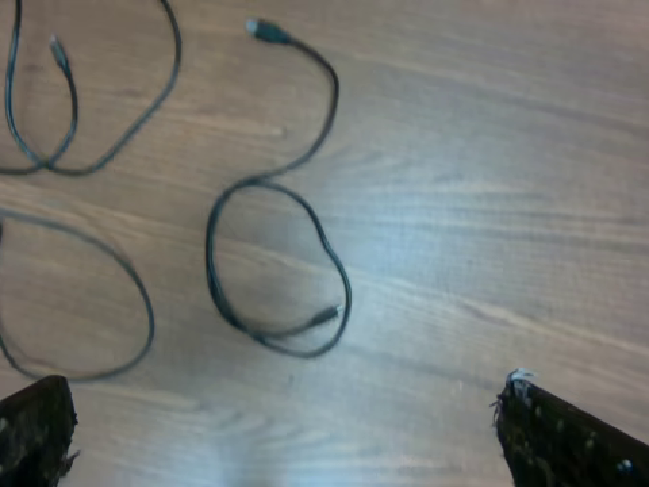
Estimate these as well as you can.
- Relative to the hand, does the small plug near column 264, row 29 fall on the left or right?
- I'm going with left.
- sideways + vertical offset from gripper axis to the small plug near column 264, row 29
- Move 0.025 meters left and 0.072 meters up.
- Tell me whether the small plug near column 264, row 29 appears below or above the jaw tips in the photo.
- In the photo, the small plug near column 264, row 29 is above the jaw tips.
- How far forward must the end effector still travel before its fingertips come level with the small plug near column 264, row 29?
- That'd be 0.423 meters.
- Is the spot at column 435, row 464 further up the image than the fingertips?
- No.
